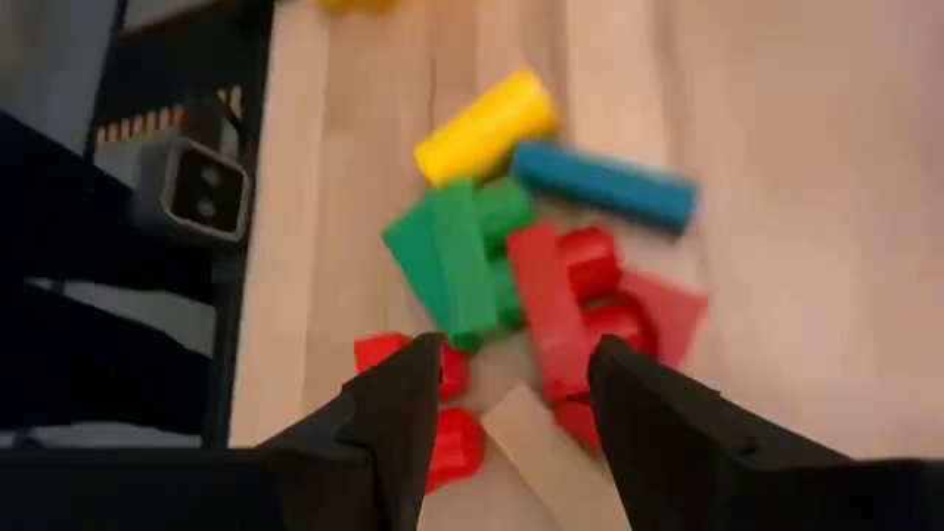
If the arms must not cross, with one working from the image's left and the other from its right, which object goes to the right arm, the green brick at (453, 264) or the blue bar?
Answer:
the blue bar
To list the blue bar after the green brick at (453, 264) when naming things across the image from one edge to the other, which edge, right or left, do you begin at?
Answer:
left
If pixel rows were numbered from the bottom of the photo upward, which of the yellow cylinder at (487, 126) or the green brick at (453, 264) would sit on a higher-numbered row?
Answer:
the yellow cylinder
